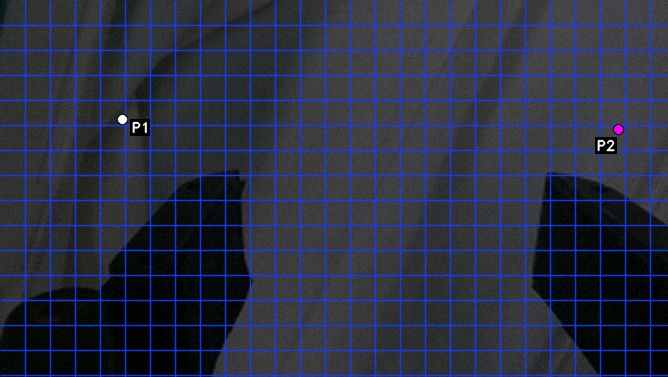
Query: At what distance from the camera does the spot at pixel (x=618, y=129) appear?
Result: 14.4 cm.
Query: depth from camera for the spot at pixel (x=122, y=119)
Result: 17.3 cm.
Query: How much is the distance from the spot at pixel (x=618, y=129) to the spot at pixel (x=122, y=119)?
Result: 15.0 cm.
